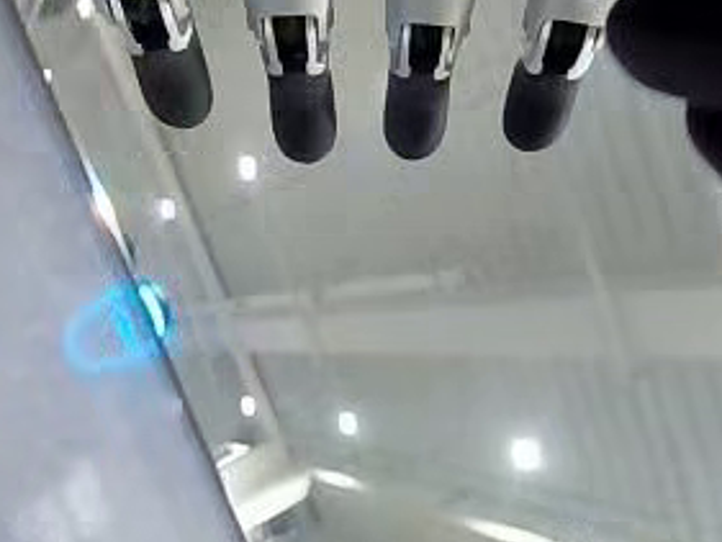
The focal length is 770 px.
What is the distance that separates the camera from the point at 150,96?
163mm

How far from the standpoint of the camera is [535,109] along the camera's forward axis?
18.9cm

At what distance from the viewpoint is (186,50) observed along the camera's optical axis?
15.0cm

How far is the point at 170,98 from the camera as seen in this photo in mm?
161

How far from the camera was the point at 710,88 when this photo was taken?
0.070 meters

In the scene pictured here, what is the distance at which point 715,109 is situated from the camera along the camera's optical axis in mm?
76

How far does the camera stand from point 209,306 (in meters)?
0.540

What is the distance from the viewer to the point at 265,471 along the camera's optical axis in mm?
544

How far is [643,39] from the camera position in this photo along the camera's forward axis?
73 mm

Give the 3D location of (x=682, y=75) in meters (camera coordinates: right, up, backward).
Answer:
(0.031, 0.019, -0.072)
